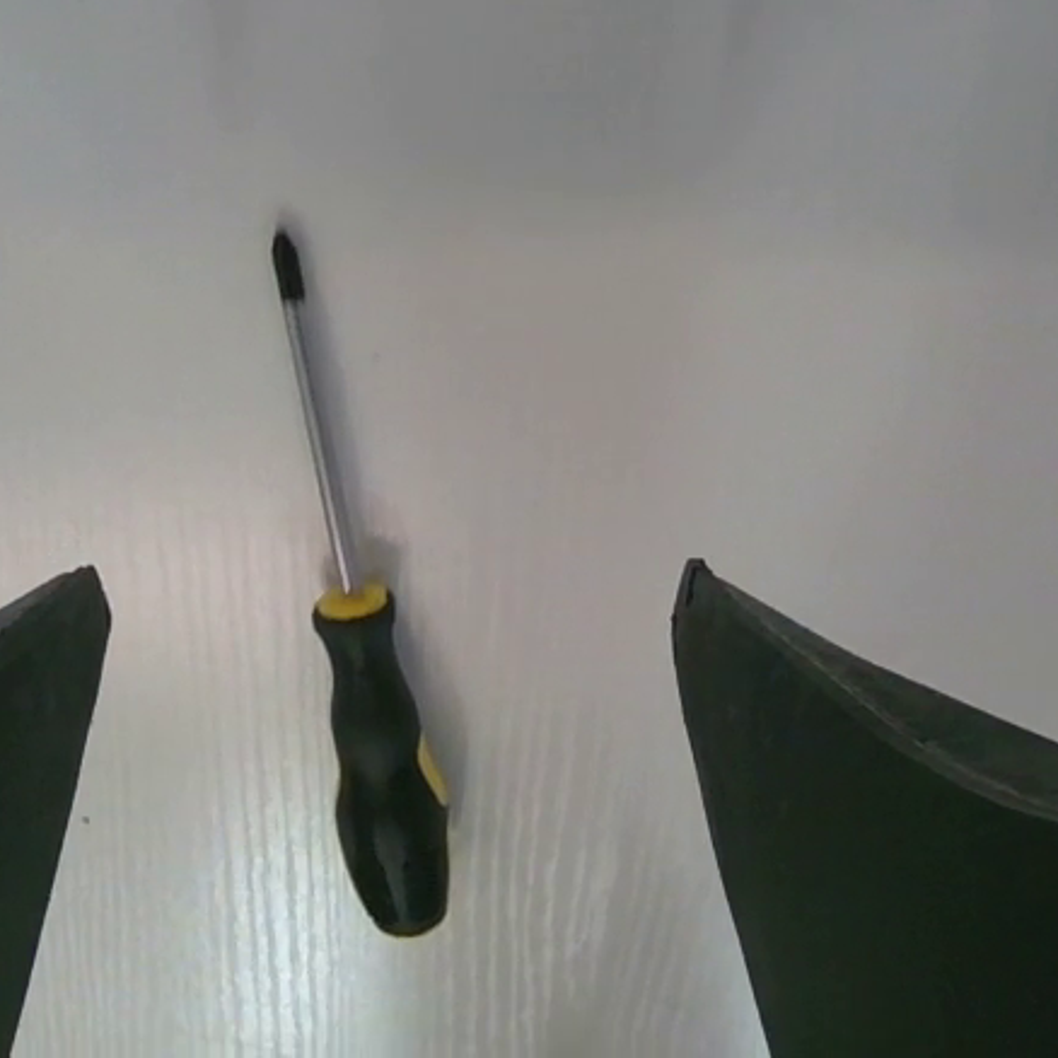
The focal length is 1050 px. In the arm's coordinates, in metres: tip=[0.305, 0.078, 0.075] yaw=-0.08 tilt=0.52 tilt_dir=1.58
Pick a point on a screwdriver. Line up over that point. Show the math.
Screwdriver: at (392, 786)
Spot straight below the gripper: (406, 440)
Error right in the picture ≈ -0.002 m
Error up in the picture ≈ -0.071 m
Picture right, in the arm's axes = (cos(yaw), sin(yaw)) = (cos(-0.08), sin(-0.08)) = (0.997, -0.080)
Picture up, in the arm's axes = (-sin(yaw), cos(yaw)) = (0.080, 0.997)
Move = error right * picture right + error up * picture up = -0.002 * (0.997, -0.080) + (-0.071) * (0.080, 0.997) = (-0.008, -0.071) m
Target = tip + move = (0.305, 0.078) + (-0.008, -0.071) = (0.297, 0.007) m
Length of the move = sqrt((-0.008)^2 + (-0.071)^2) = 0.071 m
Lined up before moving (within 0.02 m)? 0.071 >= 0.02, so no
